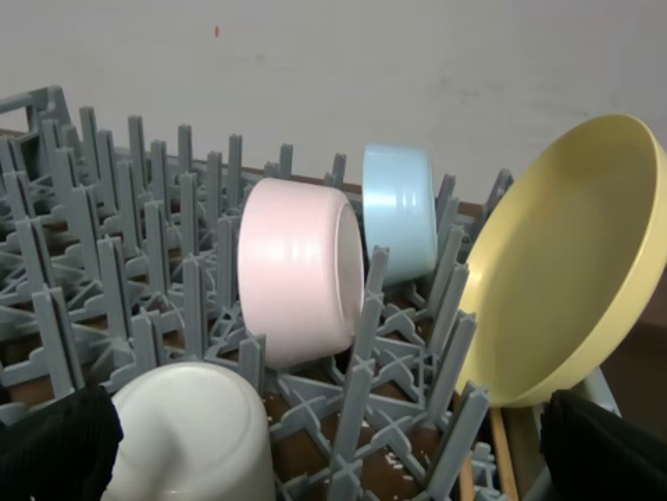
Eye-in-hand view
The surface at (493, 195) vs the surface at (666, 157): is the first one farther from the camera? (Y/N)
Y
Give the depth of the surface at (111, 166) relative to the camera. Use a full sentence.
The depth of the surface at (111, 166) is 43.6 cm.
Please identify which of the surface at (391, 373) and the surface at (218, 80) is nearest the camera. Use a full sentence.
Of the surface at (391, 373) and the surface at (218, 80), the camera is closer to the surface at (391, 373).
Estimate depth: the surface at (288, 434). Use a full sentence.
The distance between the camera and the surface at (288, 434) comes out to 26.9 cm.
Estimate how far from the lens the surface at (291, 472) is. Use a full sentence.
Looking through the camera, the surface at (291, 472) is about 25.1 cm away.
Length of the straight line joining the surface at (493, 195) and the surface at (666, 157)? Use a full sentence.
Measured in 3D, the distance from the surface at (493, 195) to the surface at (666, 157) is 23.5 cm.
